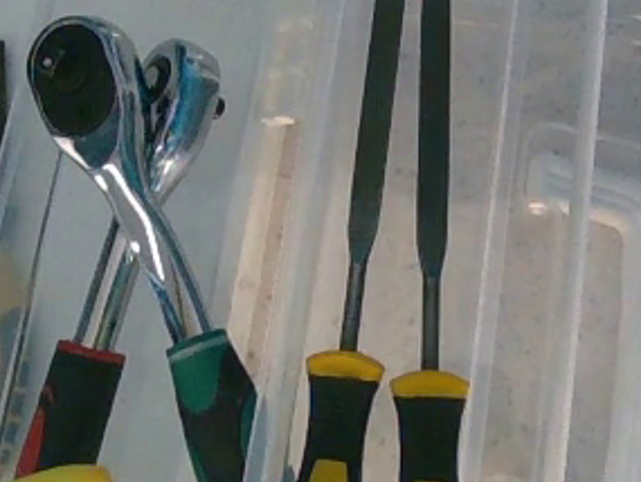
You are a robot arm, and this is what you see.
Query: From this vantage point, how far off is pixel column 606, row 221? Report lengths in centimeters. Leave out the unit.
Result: 30.5
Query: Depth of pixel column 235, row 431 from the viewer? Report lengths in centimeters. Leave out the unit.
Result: 21.9
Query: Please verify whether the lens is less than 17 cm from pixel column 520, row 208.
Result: no
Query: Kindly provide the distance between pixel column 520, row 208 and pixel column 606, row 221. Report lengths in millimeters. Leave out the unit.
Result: 30
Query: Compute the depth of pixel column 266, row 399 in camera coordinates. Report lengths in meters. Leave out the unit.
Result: 0.197
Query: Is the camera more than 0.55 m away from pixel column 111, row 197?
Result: no
